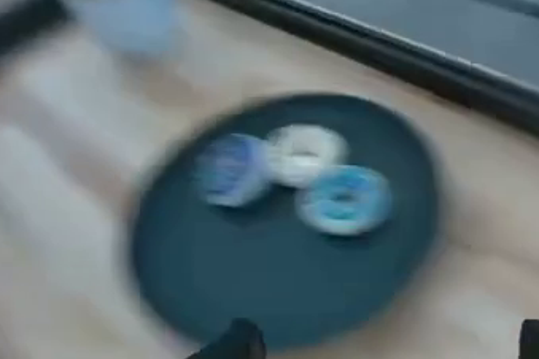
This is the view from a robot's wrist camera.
Do you need to move left to be aligned with the black plate at (228, 262)? Write 1 for yes and 0 for no.
Answer: 1
The blue mini donut at (345, 200) sits on which side of the fingers, left or right? Reply in plain English.
Answer: For the blue mini donut at (345, 200), it's left.
What's the remaining forward stroke to the black plate at (228, 262) (millimeters)? Reply in plain English.
Answer: Close to 195mm.
Report the depth value at the blue mini donut at (345, 200). Measure in millimeters. Reply in plain English.
Answer: Roughly 303mm.
